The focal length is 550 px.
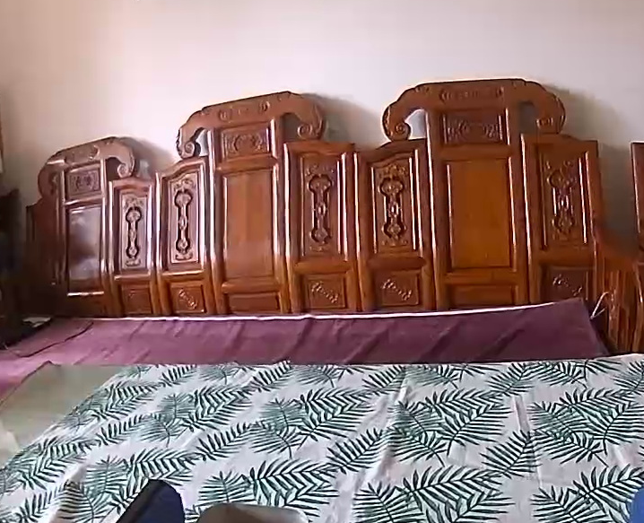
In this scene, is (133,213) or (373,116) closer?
(373,116)

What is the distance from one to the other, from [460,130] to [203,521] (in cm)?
129.8

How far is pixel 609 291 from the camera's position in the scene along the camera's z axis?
46.47 inches

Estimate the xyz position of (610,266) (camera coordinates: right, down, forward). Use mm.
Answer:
(676, -1, 1182)

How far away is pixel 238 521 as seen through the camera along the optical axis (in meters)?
0.541

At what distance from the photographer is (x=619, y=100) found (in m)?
1.390

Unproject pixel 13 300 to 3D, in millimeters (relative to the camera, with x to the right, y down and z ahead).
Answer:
(-1212, 109, 1913)

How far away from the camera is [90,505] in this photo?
64.5cm

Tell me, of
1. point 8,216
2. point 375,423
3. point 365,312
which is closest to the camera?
point 375,423

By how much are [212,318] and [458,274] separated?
2.507ft

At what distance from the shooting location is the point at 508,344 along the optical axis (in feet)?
3.935

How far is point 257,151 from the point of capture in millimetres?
1723

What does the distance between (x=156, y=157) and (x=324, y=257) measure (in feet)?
2.431

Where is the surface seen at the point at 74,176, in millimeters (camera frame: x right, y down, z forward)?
(-960, -348, 1978)

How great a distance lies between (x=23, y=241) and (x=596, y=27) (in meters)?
2.236

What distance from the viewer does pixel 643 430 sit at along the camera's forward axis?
623mm

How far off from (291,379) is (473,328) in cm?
58.2

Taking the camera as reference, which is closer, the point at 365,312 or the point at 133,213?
the point at 365,312

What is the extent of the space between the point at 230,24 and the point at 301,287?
90.7cm

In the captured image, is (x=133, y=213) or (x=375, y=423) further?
(x=133, y=213)

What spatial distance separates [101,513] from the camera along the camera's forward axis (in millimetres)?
624

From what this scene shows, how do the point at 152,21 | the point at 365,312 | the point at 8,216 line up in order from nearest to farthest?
1. the point at 365,312
2. the point at 152,21
3. the point at 8,216

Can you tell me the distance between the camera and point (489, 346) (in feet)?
3.956
